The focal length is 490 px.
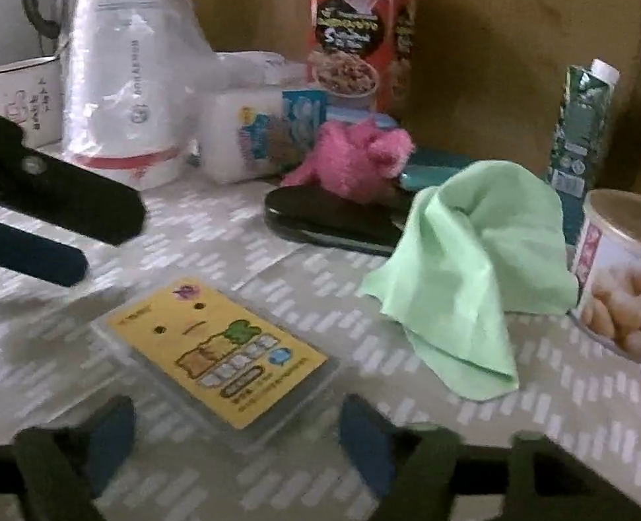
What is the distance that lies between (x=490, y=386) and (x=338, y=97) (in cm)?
34.8

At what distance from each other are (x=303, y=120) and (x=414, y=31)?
0.813ft

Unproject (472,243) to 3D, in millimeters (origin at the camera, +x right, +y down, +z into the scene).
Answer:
(71, -8, 219)

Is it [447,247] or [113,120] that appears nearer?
[447,247]

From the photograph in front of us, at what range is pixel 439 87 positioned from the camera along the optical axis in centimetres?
51.6

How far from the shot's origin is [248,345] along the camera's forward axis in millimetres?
179

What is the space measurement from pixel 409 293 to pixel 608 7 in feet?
1.370

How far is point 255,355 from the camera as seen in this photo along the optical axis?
175 mm

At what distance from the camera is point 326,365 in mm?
179

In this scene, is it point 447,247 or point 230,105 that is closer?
point 447,247

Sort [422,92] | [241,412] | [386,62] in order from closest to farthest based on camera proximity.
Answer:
1. [241,412]
2. [386,62]
3. [422,92]

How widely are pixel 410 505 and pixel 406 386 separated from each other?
0.113 m

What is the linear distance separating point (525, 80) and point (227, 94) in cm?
33.2

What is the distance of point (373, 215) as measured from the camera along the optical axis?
10.99 inches

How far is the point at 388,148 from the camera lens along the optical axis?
0.283m

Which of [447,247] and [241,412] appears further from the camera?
[447,247]

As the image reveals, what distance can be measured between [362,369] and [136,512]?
0.098 metres

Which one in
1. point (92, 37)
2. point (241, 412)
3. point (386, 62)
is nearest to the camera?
point (241, 412)

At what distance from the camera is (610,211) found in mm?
213

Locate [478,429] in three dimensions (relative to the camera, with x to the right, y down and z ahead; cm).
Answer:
(5.8, 5.8, 16.1)

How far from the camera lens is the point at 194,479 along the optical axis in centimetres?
13.6

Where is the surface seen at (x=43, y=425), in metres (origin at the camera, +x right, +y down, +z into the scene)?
(-0.096, 0.058, 0.145)

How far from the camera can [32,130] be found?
0.400 metres
